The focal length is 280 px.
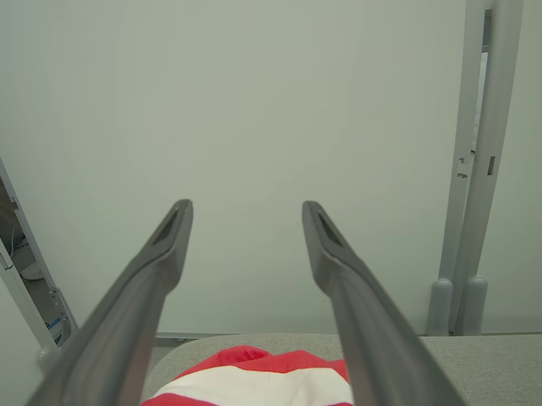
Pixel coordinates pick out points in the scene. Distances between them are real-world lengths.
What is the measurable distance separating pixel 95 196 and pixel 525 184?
858 mm

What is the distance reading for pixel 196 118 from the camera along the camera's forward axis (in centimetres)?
51.6

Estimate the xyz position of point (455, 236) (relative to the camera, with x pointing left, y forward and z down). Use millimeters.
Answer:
(-351, 566, 64)

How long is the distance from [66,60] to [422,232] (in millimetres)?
783

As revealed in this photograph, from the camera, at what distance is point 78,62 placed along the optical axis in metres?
0.49

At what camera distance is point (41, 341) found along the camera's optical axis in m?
0.48

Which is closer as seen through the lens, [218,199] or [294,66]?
[294,66]

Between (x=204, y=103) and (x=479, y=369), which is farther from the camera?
(x=204, y=103)

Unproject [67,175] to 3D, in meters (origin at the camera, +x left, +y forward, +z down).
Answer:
(0.472, 0.580, -0.063)

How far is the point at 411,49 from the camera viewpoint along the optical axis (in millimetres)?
456

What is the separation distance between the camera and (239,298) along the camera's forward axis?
0.66 metres

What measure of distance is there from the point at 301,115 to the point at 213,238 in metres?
0.32

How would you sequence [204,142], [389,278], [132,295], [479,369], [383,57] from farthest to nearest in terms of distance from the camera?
[389,278] > [204,142] > [383,57] > [479,369] > [132,295]

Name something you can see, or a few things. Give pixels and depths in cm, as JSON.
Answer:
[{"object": "garment", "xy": [256, 378], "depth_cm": 24.1}]

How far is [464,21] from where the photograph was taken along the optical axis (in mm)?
439

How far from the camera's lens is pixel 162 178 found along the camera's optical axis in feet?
1.86

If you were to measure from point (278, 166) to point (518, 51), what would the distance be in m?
0.42

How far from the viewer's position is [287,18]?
45.0cm
